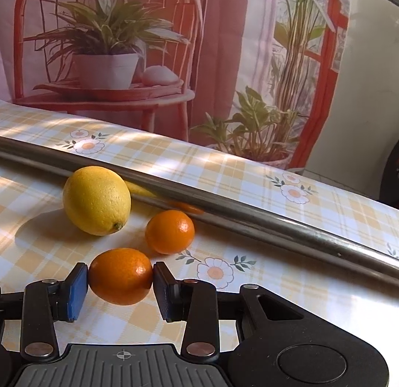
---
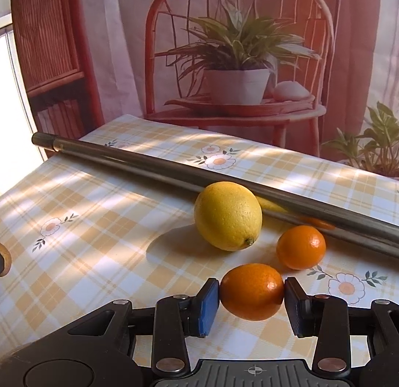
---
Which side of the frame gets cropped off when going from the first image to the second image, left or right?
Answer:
Right.
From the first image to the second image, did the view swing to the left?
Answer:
Yes.
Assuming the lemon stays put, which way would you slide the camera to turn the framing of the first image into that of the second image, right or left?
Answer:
Left.
